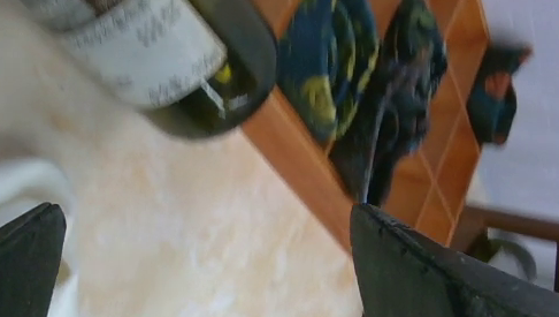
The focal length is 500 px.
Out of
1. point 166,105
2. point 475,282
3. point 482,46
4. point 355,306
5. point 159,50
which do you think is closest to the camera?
point 475,282

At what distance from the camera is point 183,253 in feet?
0.966

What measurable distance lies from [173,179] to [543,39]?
0.411 metres

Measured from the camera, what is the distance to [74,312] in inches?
8.37

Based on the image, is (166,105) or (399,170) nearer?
(166,105)

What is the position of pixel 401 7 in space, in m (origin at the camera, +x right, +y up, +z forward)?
(0.083, 0.104, 0.358)

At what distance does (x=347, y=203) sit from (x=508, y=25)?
0.962 feet

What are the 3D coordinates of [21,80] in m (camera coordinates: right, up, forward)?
(-0.111, 0.034, 0.200)

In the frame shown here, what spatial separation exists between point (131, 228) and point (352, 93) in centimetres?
15.2

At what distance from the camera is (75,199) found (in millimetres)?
227

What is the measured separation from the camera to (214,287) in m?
0.321

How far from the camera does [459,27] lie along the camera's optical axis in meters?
0.506

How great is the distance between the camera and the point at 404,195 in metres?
0.469

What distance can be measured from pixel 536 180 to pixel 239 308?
548 millimetres

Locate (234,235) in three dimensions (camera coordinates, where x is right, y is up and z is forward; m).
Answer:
(-0.031, -0.051, 0.330)

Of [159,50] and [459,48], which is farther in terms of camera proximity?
[459,48]

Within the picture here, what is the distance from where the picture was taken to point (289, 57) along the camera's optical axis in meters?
0.258

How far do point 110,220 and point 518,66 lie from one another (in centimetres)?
43.9

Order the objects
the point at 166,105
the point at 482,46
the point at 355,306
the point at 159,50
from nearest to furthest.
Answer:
1. the point at 159,50
2. the point at 166,105
3. the point at 355,306
4. the point at 482,46

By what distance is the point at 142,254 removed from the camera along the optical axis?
0.268 metres

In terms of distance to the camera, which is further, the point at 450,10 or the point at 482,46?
the point at 482,46

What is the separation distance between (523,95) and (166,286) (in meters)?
0.480

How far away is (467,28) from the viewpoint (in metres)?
0.510
